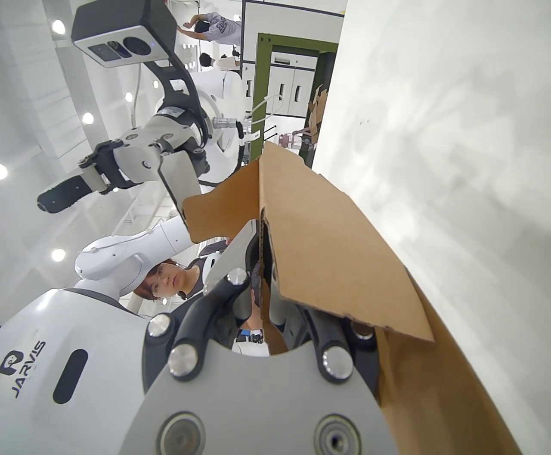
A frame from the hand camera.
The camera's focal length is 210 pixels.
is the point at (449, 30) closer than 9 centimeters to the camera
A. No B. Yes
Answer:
A.
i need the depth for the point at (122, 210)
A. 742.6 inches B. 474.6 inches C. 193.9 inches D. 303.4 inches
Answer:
C.
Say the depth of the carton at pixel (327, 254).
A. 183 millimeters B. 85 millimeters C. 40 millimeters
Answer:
B.
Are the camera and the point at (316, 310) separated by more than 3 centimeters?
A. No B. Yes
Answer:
B.
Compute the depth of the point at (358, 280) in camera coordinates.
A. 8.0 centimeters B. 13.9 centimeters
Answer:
A.
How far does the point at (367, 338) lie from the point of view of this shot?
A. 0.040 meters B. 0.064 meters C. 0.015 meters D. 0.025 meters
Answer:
B.
